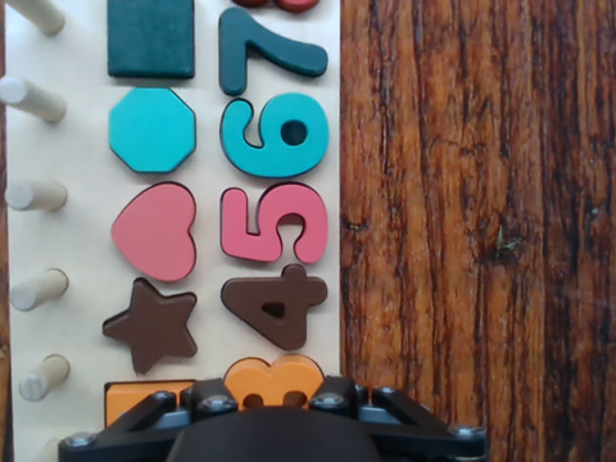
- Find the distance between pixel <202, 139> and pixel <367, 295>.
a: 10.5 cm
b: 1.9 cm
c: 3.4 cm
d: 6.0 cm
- a
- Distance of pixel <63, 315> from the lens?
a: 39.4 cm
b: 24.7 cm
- b
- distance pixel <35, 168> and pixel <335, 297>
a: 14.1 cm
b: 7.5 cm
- a
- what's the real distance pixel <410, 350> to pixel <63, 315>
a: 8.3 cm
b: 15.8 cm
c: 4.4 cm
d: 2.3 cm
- b
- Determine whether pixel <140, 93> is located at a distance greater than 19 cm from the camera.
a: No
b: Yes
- b
